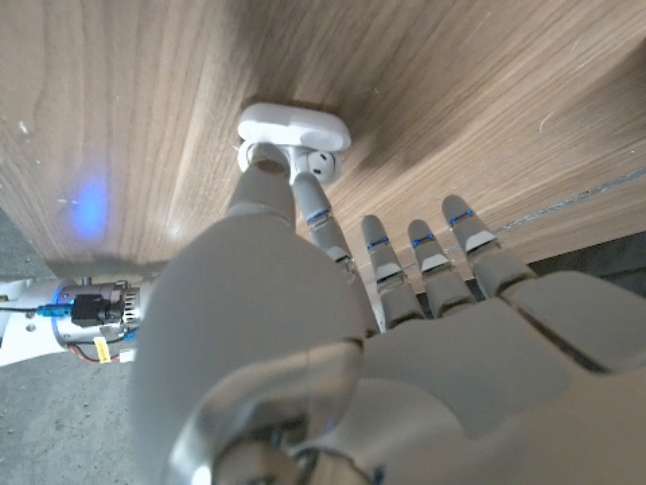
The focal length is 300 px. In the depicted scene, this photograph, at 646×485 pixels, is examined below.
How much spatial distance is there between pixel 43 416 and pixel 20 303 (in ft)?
1.240

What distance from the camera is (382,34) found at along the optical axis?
130 millimetres

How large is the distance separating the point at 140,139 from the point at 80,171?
0.198 feet

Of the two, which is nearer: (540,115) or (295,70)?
(295,70)

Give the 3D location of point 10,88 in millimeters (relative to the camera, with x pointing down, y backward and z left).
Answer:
(-64, -150, 140)

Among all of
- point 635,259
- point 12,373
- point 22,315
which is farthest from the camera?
point 12,373

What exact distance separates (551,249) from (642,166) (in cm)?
27.5

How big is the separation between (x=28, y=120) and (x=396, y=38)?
187 mm

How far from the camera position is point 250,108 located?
160 mm

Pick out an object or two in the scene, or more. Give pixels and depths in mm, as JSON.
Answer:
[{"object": "white AirPod", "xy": [319, 165], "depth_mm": 163}]

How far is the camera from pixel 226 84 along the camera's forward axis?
0.498ft

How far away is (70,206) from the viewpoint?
0.252m

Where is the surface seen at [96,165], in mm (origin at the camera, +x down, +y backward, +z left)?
(-45, -205, 142)

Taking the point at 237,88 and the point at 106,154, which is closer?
the point at 237,88

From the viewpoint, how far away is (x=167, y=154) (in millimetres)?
198

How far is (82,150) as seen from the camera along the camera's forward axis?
0.191 meters

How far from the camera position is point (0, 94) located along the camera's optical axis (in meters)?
0.153

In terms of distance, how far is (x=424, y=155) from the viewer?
213mm
